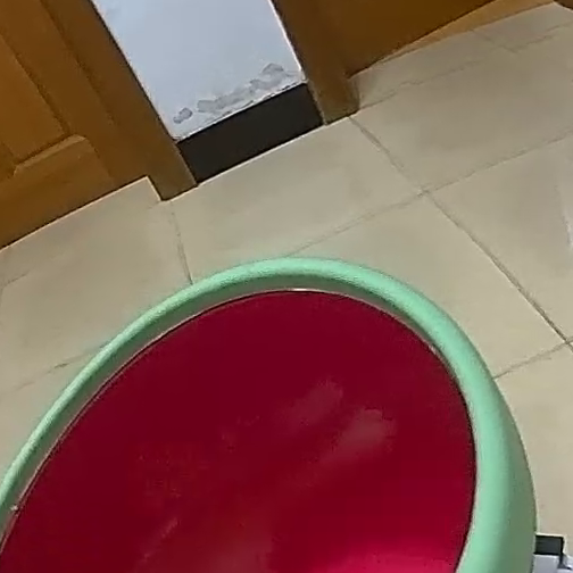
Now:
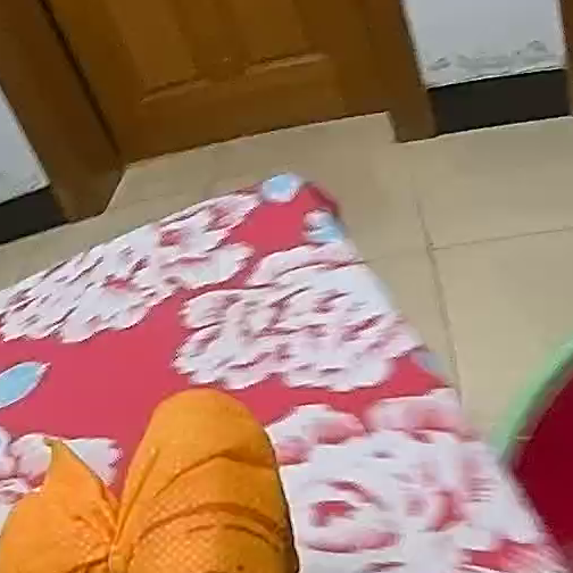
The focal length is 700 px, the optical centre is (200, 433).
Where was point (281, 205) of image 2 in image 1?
out of view
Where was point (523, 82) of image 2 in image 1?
[268, 107]
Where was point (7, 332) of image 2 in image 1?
out of view
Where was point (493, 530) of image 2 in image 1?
out of view
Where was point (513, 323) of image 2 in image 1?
hidden
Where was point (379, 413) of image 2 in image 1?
out of view
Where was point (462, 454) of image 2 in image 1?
out of view
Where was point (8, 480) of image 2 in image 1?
out of view
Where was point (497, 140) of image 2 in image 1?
[253, 171]
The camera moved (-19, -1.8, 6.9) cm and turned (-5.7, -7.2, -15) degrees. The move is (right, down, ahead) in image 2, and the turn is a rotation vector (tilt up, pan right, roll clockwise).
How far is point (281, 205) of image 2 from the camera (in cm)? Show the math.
Match in image 1: out of view, so can't triangulate
Estimated depth ~ 38.6 cm
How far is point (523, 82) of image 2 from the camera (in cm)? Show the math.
Match in image 1: (268, 107)
Lens distortion: too large to triangulate
Estimated depth ~ 135.3 cm
